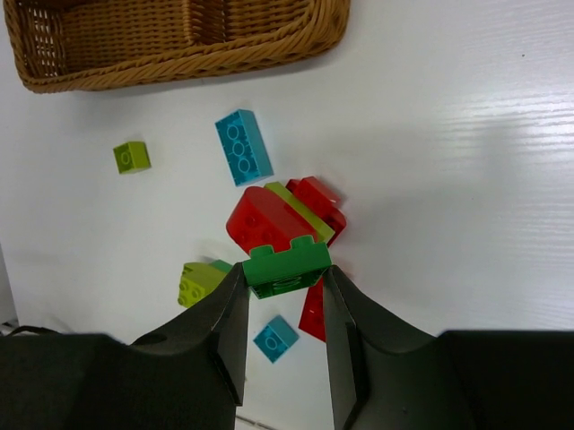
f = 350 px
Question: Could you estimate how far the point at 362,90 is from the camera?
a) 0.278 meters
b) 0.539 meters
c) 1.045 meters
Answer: a) 0.278 meters

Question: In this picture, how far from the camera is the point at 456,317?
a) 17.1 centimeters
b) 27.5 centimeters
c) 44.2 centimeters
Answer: b) 27.5 centimeters

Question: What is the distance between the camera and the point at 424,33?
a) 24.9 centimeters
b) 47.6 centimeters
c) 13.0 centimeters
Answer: a) 24.9 centimeters

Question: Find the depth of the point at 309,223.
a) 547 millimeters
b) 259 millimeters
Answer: b) 259 millimeters

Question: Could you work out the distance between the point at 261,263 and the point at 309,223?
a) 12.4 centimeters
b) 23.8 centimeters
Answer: a) 12.4 centimeters

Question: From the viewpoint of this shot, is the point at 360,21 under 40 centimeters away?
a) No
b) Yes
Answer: b) Yes

